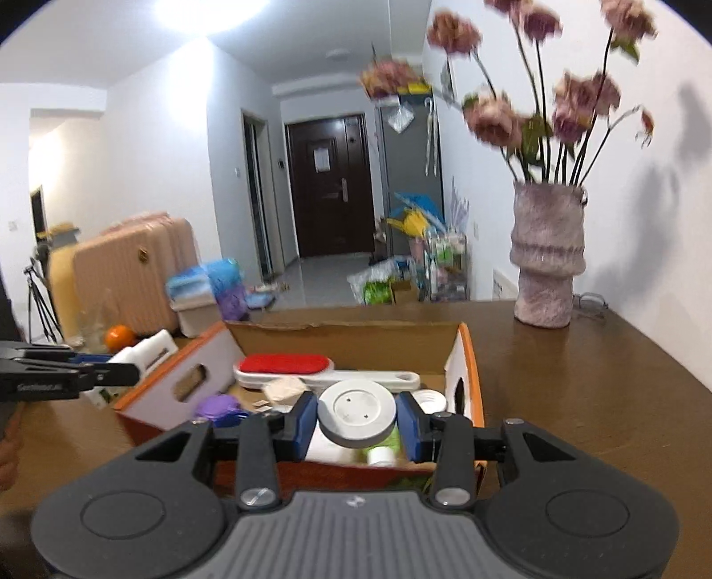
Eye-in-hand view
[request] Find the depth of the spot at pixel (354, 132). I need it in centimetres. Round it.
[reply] 419 centimetres
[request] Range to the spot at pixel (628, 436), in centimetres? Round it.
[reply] 24 centimetres
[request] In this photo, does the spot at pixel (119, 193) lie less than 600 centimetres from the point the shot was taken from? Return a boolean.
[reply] True
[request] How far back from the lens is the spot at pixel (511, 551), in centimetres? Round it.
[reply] 4 centimetres
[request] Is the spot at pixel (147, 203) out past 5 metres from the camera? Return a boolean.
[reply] False
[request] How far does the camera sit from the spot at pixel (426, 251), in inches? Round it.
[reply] 89 inches
